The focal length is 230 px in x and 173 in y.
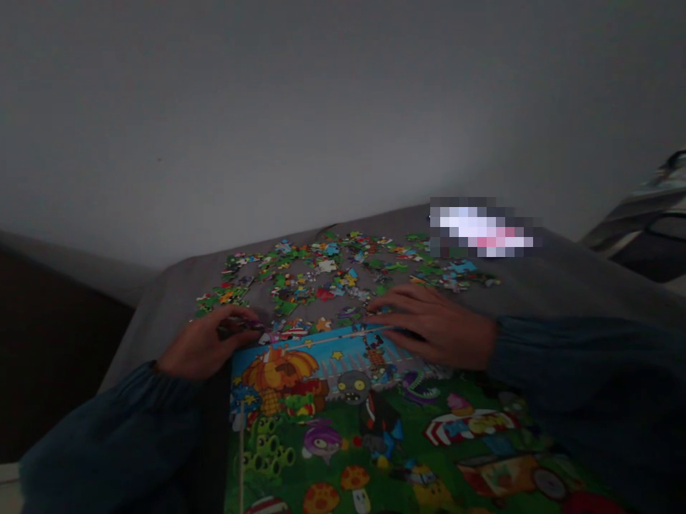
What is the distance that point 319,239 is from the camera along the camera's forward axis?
1.501ft

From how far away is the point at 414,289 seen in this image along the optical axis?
276 millimetres

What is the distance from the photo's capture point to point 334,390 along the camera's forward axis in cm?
24.2

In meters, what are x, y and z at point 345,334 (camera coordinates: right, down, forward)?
(0.001, 0.132, 0.294)

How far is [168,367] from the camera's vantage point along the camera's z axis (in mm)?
197

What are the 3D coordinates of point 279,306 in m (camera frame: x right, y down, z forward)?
(-0.099, 0.100, 0.340)

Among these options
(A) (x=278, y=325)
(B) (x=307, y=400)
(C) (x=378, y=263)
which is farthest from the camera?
(C) (x=378, y=263)

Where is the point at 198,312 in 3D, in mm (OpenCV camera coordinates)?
(-232, 119, 337)

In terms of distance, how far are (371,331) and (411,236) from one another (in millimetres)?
242

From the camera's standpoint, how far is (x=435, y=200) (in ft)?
1.523

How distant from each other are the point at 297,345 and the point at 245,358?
0.068 m

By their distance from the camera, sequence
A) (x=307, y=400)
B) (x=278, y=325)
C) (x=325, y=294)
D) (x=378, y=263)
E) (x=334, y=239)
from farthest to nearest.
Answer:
(x=334, y=239), (x=378, y=263), (x=325, y=294), (x=278, y=325), (x=307, y=400)

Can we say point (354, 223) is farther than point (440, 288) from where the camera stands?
Yes

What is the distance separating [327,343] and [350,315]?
57mm

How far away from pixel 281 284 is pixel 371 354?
18.8 cm

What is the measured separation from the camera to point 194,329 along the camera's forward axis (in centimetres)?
23.0

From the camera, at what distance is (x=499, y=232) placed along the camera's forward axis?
0.391m

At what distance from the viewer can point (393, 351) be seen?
10.78 inches

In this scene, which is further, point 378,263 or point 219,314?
point 378,263

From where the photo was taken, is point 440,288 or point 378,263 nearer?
point 440,288

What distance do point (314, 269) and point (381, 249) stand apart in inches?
4.99

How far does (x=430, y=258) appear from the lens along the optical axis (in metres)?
0.392

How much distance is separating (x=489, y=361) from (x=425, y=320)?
0.063m
